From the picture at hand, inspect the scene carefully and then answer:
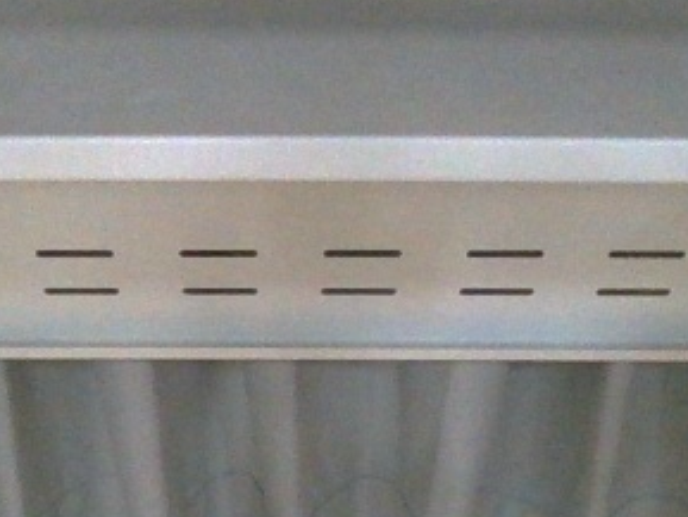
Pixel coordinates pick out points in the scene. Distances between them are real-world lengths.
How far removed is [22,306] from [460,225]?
26.0cm

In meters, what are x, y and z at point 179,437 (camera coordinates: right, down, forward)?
(-0.121, 0.131, 0.685)

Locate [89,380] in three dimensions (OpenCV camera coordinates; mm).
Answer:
(-197, 93, 717)

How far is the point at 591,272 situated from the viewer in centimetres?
57.8

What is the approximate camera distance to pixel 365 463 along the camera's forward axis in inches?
29.21

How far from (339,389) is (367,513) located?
128 mm

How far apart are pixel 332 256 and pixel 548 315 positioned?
5.57 inches

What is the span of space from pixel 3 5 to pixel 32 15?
1.08 inches

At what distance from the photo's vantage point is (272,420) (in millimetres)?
668

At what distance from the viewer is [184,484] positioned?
701 mm

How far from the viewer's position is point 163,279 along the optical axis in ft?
1.865

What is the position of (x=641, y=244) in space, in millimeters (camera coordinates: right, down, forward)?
(170, -7, 569)

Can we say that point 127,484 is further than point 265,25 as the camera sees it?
Yes

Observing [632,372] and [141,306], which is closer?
[141,306]

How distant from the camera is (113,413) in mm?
665

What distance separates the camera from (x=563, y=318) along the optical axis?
0.597m

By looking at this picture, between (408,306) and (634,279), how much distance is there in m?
0.134

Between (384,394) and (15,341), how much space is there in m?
0.280

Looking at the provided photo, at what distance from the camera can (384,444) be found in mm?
735

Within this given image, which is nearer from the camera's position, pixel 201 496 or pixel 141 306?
pixel 141 306

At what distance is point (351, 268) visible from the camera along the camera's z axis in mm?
563
